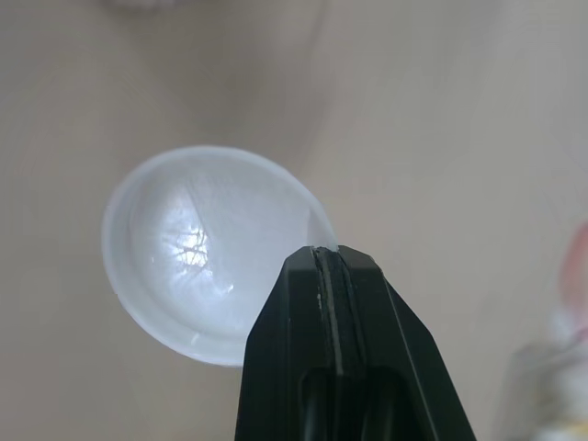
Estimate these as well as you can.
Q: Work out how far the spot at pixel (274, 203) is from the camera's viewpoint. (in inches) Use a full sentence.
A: In camera coordinates, the spot at pixel (274, 203) has a depth of 5.0 inches.
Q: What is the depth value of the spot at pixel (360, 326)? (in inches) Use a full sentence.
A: The depth at the spot at pixel (360, 326) is 2.5 inches.
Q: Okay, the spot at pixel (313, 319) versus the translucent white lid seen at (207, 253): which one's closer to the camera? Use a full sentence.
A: Out of the spot at pixel (313, 319) and the translucent white lid seen at (207, 253), closest to the camera is the spot at pixel (313, 319).
